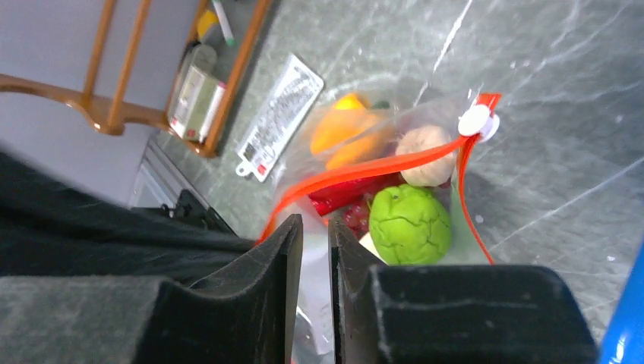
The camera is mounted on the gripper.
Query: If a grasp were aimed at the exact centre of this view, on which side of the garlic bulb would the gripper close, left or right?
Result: left
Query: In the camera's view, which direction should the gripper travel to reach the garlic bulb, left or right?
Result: right
